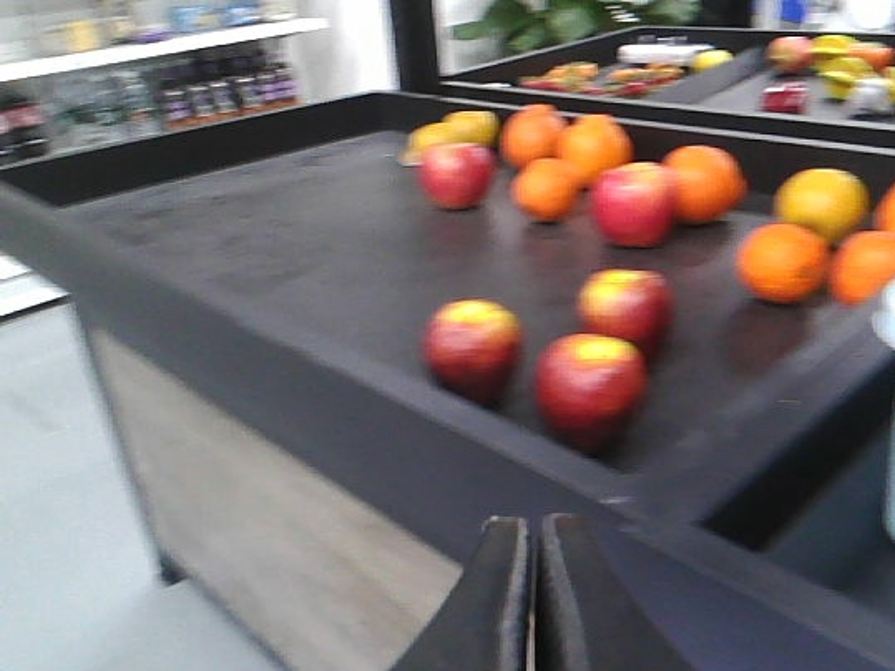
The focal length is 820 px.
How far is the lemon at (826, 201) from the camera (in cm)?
85.0
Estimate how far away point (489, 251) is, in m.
0.965
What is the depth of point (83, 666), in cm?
135.7
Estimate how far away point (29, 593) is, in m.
1.520
